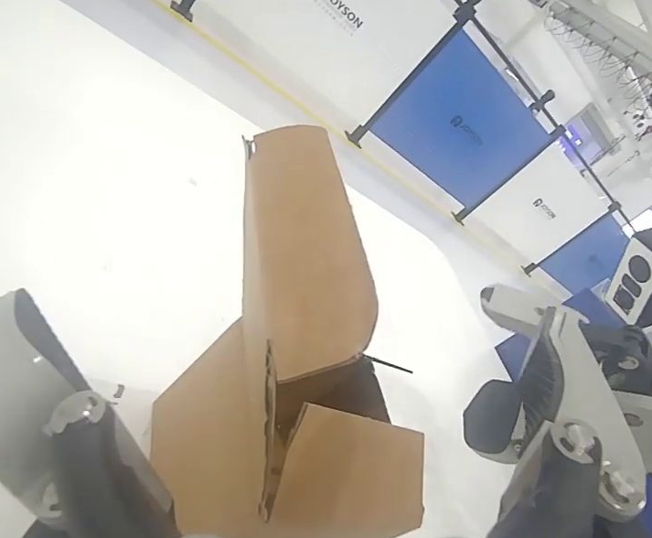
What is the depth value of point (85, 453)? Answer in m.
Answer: Around 0.074 m.
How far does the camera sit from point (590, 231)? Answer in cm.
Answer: I'd say 454.9 cm.
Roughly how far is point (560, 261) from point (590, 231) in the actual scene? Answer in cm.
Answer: I get 43.7 cm.
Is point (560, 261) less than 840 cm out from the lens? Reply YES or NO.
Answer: YES
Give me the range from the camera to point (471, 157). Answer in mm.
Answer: 3729 mm, roughly.
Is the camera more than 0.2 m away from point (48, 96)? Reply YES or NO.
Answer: YES
